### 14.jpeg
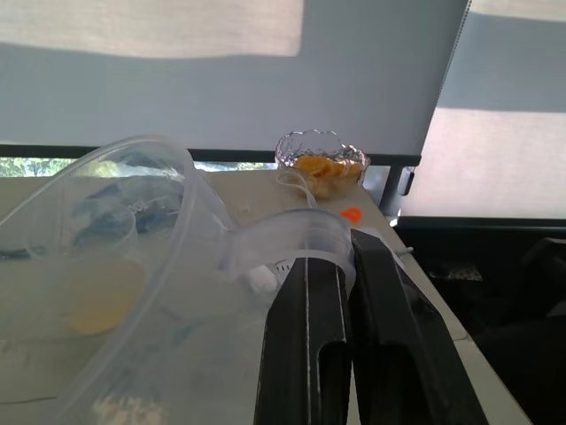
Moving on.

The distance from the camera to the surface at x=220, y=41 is 0.669 m.
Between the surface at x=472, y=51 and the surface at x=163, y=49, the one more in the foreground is the surface at x=163, y=49.
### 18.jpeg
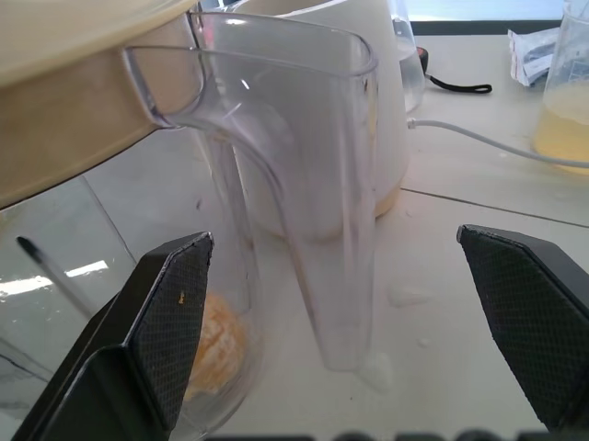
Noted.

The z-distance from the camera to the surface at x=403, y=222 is 0.264 m.
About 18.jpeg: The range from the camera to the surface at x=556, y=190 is 0.259 m.
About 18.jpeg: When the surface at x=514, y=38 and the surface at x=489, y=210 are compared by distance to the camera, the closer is the surface at x=489, y=210.
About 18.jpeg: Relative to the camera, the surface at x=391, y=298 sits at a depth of 0.218 m.
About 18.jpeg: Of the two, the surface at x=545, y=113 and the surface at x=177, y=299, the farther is the surface at x=545, y=113.
